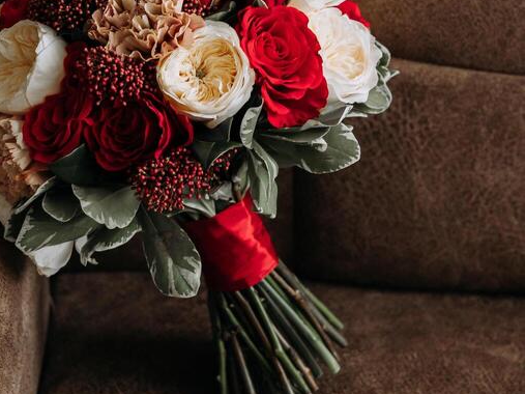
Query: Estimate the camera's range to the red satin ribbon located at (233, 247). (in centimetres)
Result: approximately 85.9 cm
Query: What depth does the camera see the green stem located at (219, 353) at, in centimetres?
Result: approximately 90.3 cm
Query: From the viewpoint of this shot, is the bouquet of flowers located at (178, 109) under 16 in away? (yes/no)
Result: no
